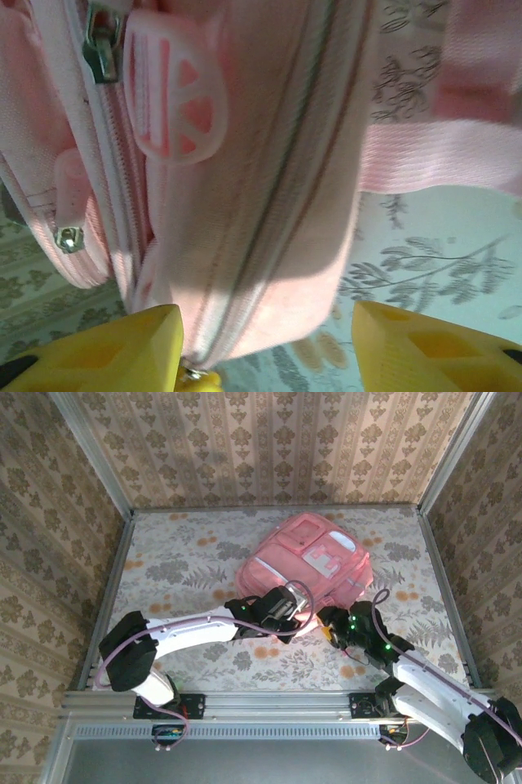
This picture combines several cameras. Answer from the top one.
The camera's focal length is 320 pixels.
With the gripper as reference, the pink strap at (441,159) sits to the right.
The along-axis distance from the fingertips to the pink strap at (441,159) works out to 1.9 in.
